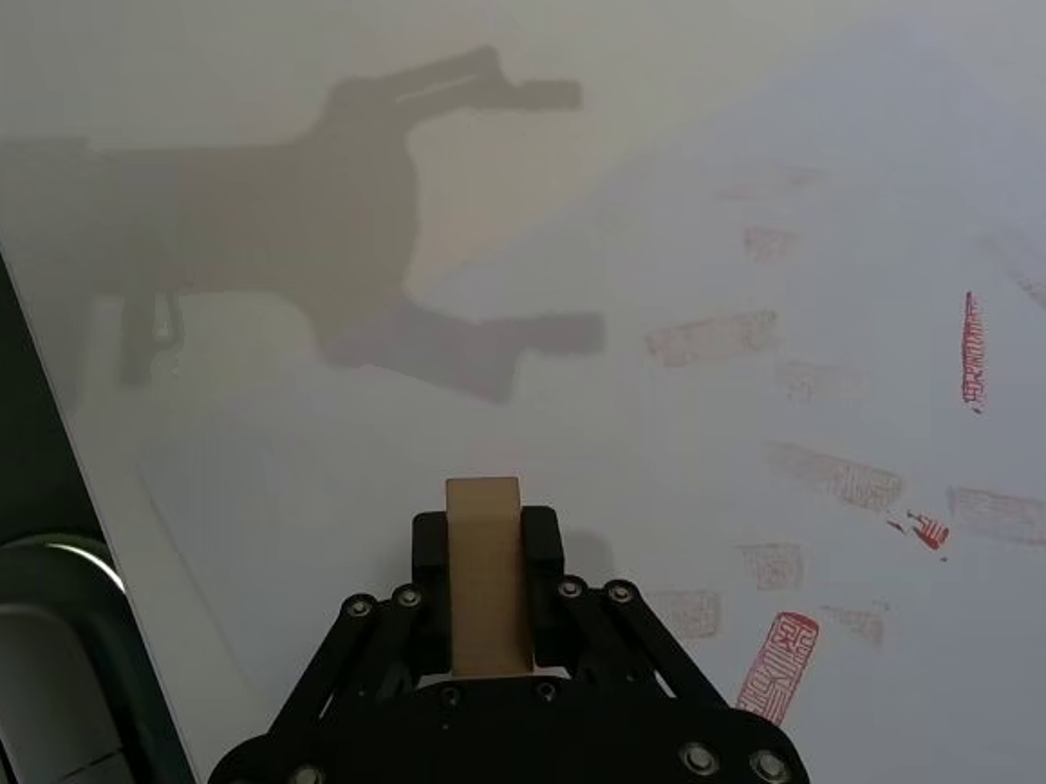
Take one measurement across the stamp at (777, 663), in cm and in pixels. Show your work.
Actual size ≈ 1.3 cm
Endpoints: (757, 655), (802, 675)
Size in the image = sqrt((802 - 757)^2 + (675 - 655)^2) = 49 px
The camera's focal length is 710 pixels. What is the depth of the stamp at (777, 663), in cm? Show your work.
Distance from the camera = focal length * actual size / size in the image = 710 * 1.3 / 49 = 18.8 cm
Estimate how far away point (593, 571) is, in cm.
20.4
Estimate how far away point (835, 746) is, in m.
0.190
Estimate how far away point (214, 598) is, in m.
0.204
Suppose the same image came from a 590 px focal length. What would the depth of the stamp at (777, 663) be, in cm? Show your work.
Distance from the camera = focal length * actual size / size in the image = 590 * 1.3 / 49 = 15.7 cm
